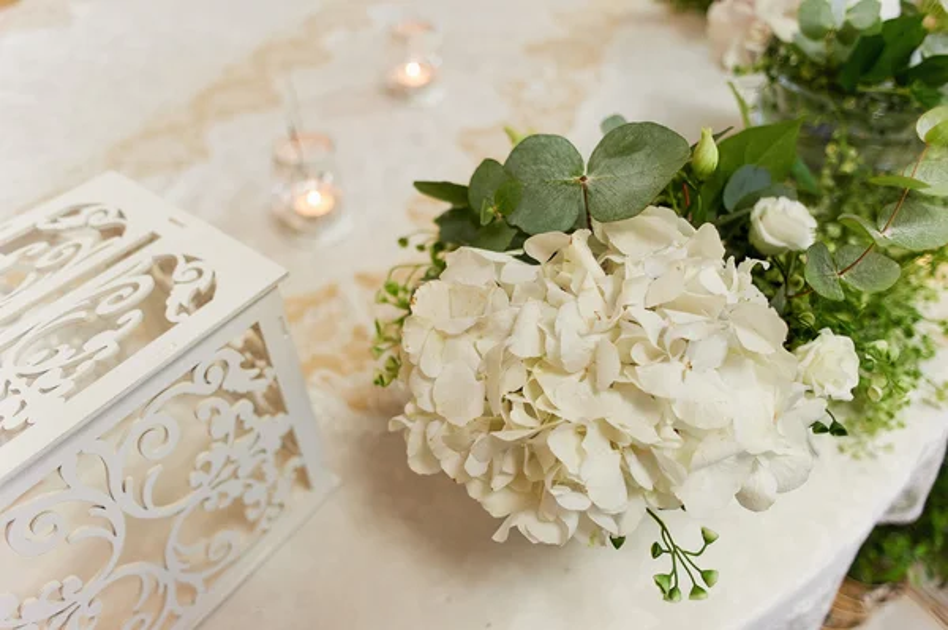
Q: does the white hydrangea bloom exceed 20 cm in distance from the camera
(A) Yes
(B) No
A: A
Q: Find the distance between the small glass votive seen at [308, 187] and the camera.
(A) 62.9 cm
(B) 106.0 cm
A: A
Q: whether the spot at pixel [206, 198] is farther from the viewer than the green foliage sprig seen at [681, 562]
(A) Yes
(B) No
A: A
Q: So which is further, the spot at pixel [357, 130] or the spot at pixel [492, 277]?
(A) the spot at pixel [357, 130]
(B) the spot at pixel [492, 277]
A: A
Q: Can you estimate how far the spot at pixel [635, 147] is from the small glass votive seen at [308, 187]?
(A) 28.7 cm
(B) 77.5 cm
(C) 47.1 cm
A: A
